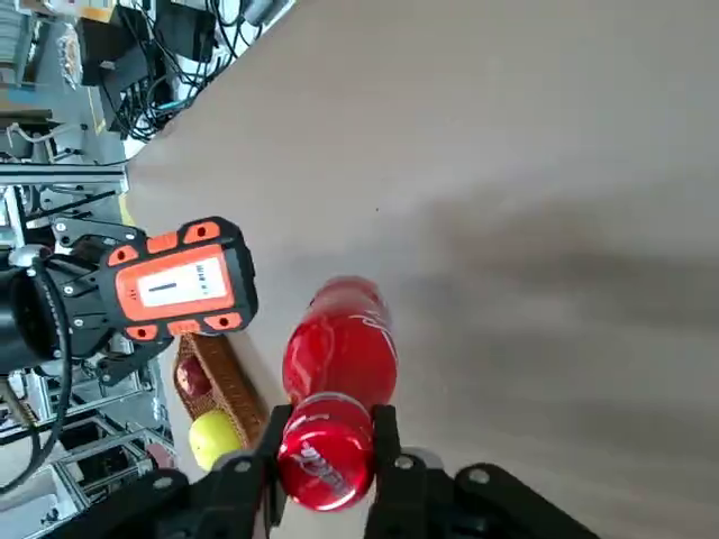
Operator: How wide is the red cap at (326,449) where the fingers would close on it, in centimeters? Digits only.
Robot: 2.5
